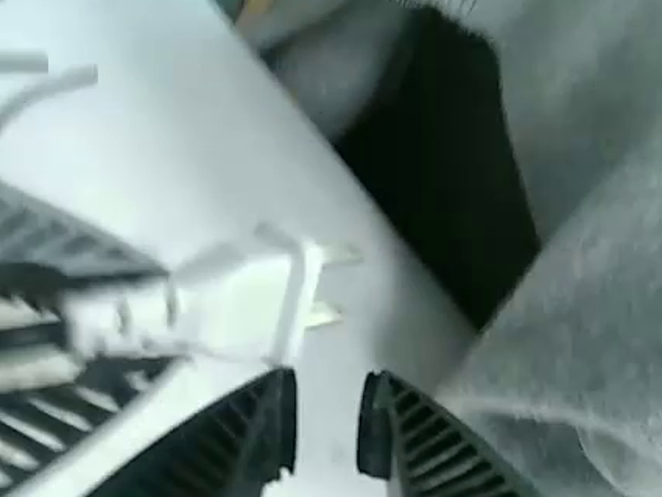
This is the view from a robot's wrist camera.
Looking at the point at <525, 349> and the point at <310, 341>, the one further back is the point at <310, 341>.
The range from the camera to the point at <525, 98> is 34.6 cm.
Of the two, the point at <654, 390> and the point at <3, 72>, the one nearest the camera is the point at <654, 390>.
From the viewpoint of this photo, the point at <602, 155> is 31.5 cm away.
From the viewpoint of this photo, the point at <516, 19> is 34.3 cm away.
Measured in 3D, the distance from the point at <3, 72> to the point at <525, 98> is 26.9 cm.
